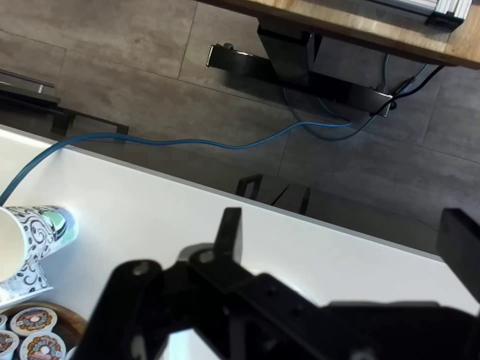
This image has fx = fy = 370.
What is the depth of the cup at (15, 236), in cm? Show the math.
Real size ≈ 7.5 cm
Edges: (15, 273), (16, 206)
Apparent size = √((16 − 15)² + (273 − 206)²) = 67 px
Distance = focal length × real size / apparent size = 370 × 7.5 / 67 = 41.4 cm
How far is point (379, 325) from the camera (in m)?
0.09
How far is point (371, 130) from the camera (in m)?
1.39
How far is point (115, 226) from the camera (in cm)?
51.0
